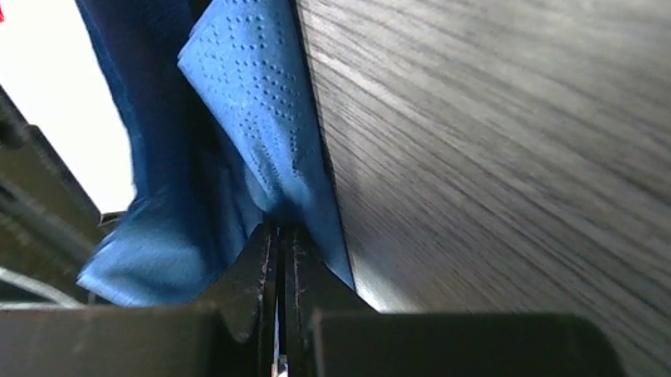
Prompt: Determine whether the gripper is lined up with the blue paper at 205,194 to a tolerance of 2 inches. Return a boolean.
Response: true

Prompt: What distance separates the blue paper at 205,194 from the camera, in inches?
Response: around 5.6 inches

